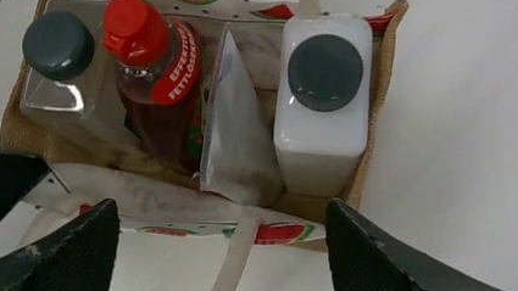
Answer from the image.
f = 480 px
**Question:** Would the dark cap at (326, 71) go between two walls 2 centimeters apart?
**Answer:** nope

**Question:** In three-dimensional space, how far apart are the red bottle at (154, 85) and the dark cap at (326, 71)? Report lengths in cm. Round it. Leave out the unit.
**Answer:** 9

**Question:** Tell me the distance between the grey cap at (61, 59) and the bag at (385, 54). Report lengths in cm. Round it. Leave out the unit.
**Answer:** 17

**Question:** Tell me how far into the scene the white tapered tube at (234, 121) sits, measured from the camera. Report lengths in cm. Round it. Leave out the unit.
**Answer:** 23

